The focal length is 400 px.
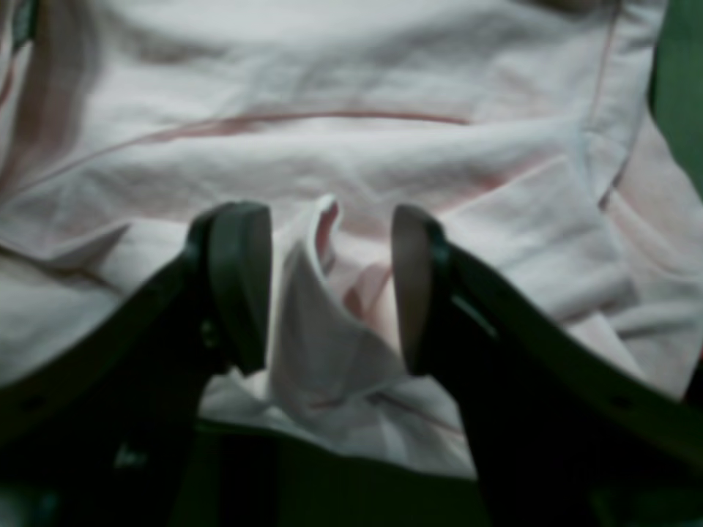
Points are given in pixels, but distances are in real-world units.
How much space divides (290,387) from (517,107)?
0.429 ft

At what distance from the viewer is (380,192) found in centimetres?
14.4

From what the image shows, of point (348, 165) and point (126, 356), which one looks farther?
point (348, 165)

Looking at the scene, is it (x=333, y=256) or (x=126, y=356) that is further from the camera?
(x=333, y=256)

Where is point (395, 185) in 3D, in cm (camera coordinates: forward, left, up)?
(14.4, -1.5, 2.8)

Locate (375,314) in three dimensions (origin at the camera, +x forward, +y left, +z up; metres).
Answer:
(0.142, -0.008, -0.018)

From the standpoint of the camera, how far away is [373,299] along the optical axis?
0.143 meters

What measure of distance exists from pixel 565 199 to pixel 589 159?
23 mm

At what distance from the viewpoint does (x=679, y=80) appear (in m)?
0.165

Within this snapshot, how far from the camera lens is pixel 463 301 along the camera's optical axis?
0.261 feet

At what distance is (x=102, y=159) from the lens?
0.145m

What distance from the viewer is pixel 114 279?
14.2cm

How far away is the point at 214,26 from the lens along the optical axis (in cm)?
15.1

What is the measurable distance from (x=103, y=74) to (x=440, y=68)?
13.2 cm

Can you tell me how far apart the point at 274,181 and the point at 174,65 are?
2.44 inches

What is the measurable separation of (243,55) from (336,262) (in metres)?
0.085

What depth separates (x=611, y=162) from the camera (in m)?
0.152

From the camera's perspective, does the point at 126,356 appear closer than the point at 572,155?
Yes

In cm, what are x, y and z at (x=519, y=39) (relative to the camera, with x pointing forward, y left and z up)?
(15.8, -6.4, 8.6)

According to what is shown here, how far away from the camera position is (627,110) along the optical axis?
0.156 meters

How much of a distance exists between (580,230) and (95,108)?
0.183 metres
